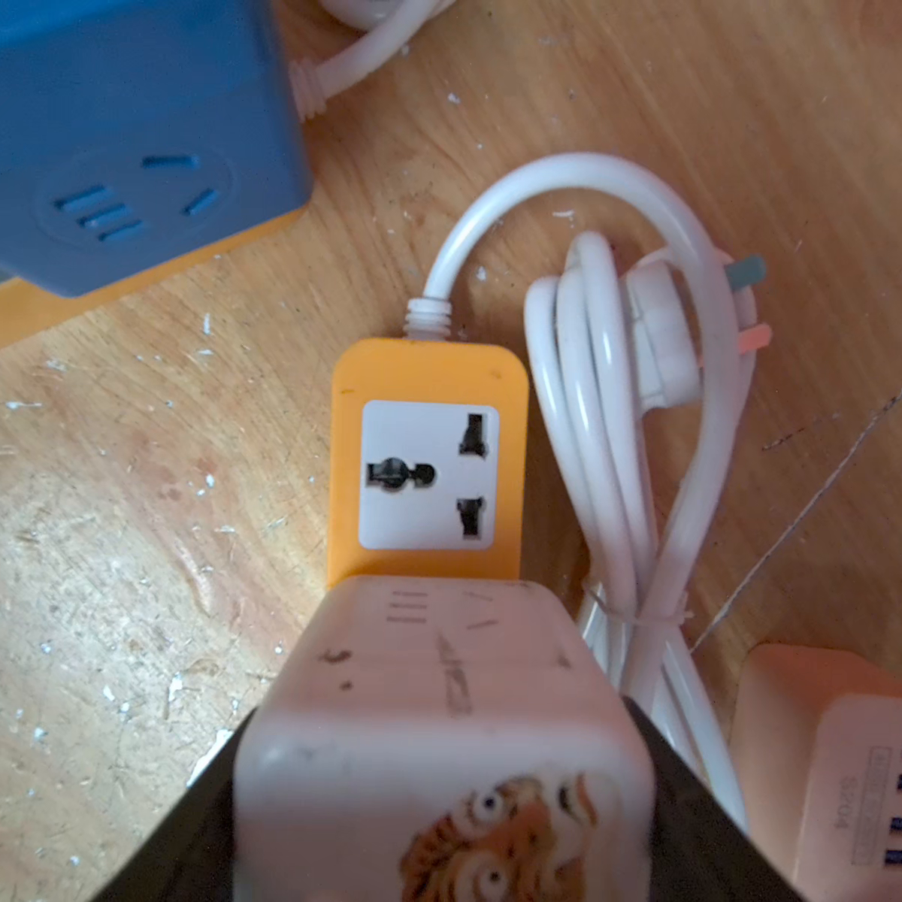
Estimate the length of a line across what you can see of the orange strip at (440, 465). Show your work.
Physical size ~ 4.6 cm
Opposite edges: (331, 462), (524, 468)
Size in the image = sqrt((524 - 331)**2 + (468 - 462)**2) = 193 px
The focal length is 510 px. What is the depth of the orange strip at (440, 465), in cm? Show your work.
Distance = focal length * physical size / size in the image = 510 * 4.6 / 193 = 12.2 cm
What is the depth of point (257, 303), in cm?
14.4
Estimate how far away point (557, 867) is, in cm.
6.6
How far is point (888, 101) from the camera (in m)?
0.17
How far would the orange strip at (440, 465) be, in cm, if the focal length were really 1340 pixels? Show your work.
Distance = focal length * physical size / size in the image = 1340 * 4.6 / 193 = 31.9 cm
